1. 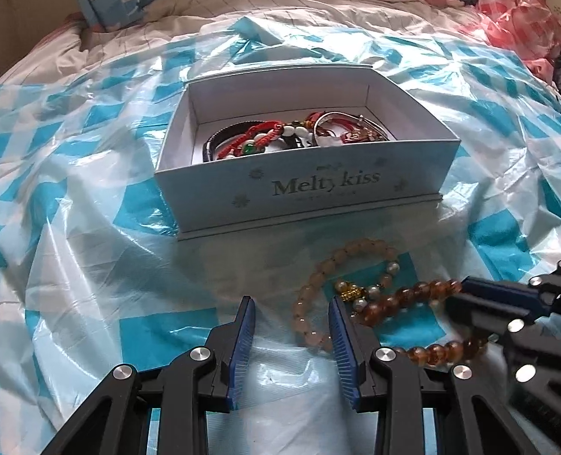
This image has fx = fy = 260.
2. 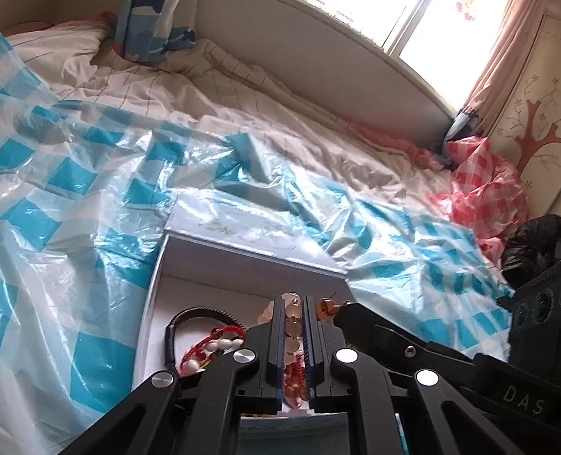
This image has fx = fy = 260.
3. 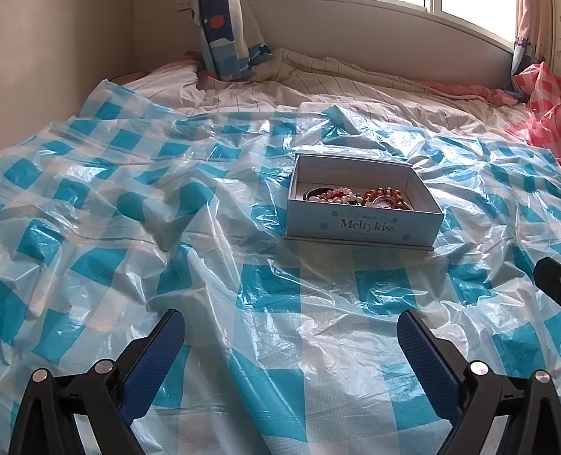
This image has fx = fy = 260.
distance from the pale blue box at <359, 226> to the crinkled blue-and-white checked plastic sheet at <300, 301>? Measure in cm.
10.7cm
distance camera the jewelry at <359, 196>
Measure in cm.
33.4cm
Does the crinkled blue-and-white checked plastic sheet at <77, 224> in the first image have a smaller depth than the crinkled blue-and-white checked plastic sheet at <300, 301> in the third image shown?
Yes
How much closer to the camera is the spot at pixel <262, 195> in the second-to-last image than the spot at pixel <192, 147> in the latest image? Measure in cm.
9.5cm
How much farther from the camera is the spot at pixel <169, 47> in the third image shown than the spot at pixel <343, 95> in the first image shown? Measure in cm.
67.6cm
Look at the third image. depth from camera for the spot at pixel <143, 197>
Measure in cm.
33.5cm
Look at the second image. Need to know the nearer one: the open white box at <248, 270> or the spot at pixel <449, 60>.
The open white box at <248, 270>
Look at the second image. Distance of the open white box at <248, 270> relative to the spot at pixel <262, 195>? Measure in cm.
19.3cm
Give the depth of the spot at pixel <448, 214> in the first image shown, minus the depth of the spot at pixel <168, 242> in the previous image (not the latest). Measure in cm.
-4.8cm
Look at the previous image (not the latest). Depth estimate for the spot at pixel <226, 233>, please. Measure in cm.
24.3cm
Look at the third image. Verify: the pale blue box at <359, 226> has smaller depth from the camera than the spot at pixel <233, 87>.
Yes
